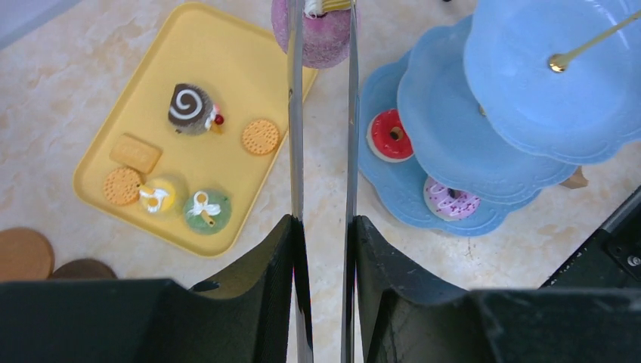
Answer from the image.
position of the green cake wrt camera, x right, y up, z backward, units millimetres?
[-137, -29, -380]
Suppose the camera sits at the origin with axes x right, y up, z backward. Where, in millimetres, is the pink donut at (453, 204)?
[153, -28, -392]
where is the orange biscuit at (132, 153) relative to the camera? answer as x, y, z in millimetres, using x right, y up, z backward.
[-246, 36, -413]
